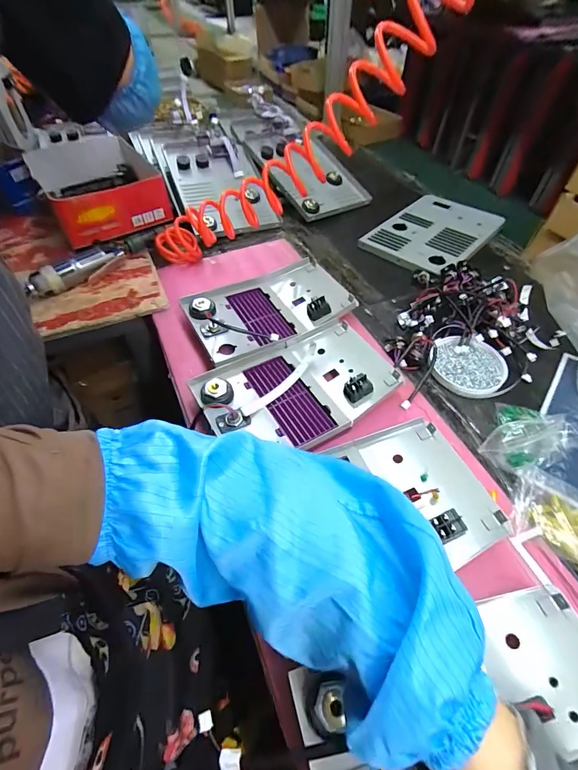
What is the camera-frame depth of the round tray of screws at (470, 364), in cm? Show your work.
Edges: (432, 372), (509, 372)
Real size across the view ~ 10.3 cm
Size in the image = 509 - 432 = 77 px
Focal length ~ 360 px
Depth = focal length * real size / size in the image = 360 * 10.3 / 77 = 48.2 cm
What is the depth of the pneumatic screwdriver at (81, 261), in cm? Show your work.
Edges: (24, 290), (153, 238)
Real size across the view ~ 23.2 cm
Size in the image = sqrt((153 - 24)**2 + (290 - 238)**2) = 139 px
Depth = focal length * real size / size in the image = 360 * 23.2 / 139 = 60.1 cm
